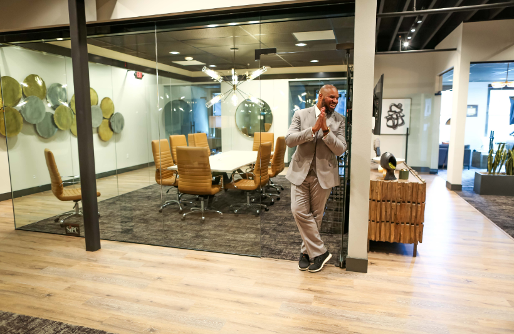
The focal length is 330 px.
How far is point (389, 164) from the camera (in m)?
3.29
